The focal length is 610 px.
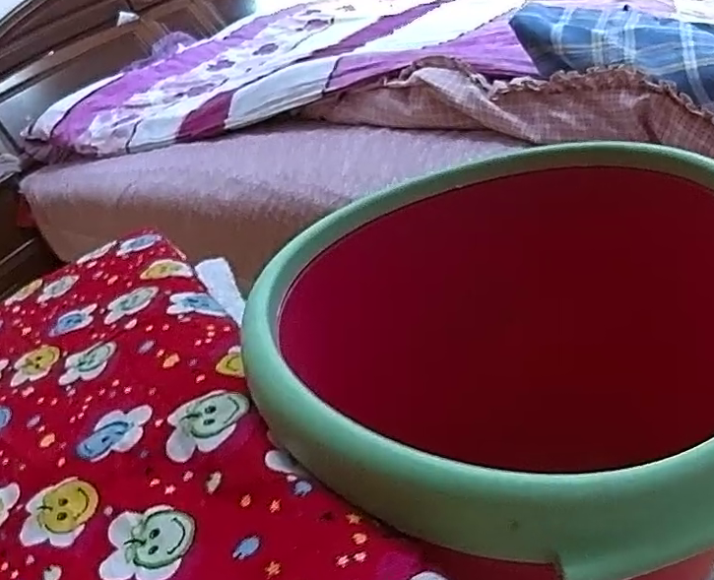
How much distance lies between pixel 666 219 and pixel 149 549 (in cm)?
28.9

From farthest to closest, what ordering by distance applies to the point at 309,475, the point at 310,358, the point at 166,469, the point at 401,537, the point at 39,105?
the point at 39,105
the point at 310,358
the point at 166,469
the point at 309,475
the point at 401,537

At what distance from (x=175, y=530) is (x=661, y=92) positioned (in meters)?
0.56

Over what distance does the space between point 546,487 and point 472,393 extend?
0.23m

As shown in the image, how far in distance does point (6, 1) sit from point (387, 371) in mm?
2259

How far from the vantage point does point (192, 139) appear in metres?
1.25

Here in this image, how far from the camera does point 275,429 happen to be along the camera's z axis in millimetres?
204

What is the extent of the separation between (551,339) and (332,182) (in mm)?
485

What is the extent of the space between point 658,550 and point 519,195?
0.23 metres

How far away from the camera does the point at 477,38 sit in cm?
109.5

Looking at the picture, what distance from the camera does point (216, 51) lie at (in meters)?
1.96

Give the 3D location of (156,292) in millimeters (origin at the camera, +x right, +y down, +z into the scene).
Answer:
(-123, 0, 363)

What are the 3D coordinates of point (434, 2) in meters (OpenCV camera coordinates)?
(0.300, -0.966, 1.872)

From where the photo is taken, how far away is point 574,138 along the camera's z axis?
24.16 inches

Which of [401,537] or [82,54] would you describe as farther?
[82,54]

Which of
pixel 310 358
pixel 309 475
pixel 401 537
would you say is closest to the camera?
pixel 401 537

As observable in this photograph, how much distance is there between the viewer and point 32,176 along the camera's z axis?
1.71m

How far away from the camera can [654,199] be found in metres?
0.29

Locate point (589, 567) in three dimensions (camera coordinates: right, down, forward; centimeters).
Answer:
(6.8, 7.1, 14.8)

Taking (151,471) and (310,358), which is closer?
(151,471)

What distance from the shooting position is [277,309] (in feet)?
0.85

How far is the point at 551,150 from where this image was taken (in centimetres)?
33.1

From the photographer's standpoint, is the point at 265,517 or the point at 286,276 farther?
the point at 286,276
